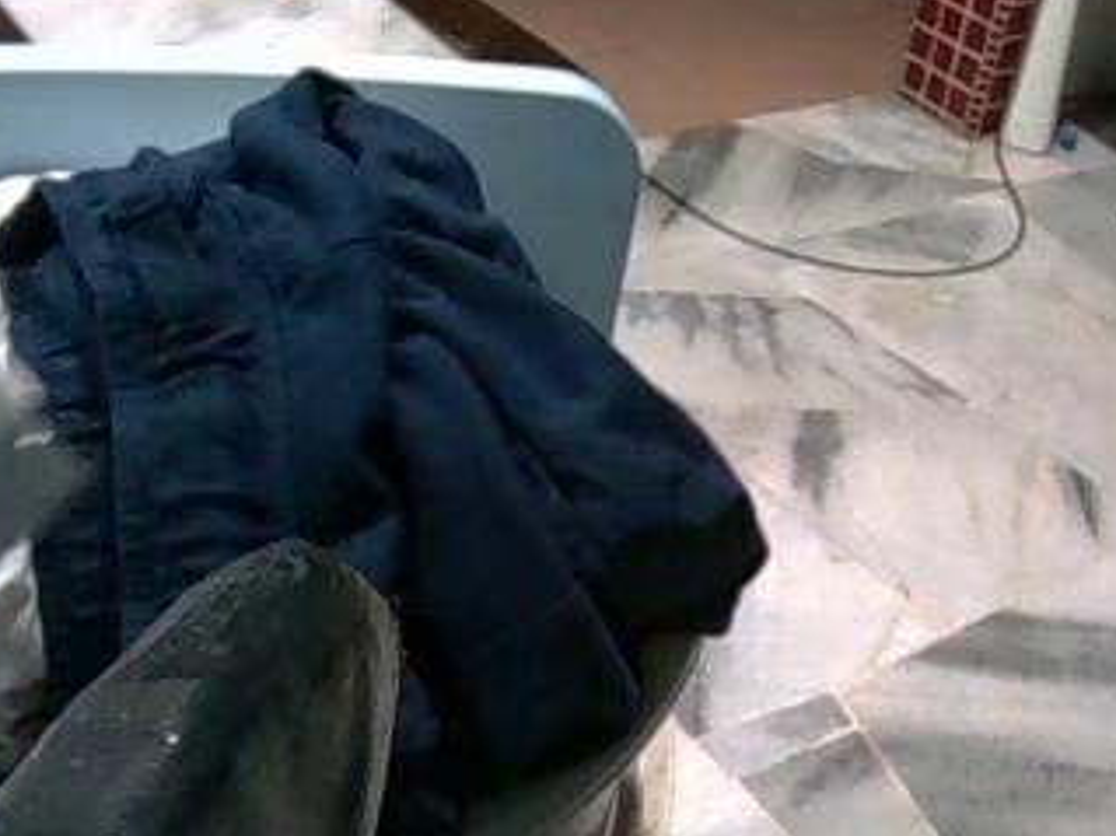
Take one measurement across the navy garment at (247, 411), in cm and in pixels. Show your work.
Actual size ≈ 20.6 cm
Endpoints: (49, 183), (554, 764)
Apparent size = √((554 - 49)² + (764 - 183)²) = 770 px
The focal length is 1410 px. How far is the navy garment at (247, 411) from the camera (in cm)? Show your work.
Distance = focal length · actual size / apparent size = 1410 · 20.6 / 770 = 37.7 cm
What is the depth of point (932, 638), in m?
1.34
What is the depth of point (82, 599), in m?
0.34
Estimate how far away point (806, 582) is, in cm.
136.8
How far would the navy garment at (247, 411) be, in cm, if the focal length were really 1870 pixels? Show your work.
Distance = focal length · actual size / apparent size = 1870 · 20.6 / 770 = 50.0 cm
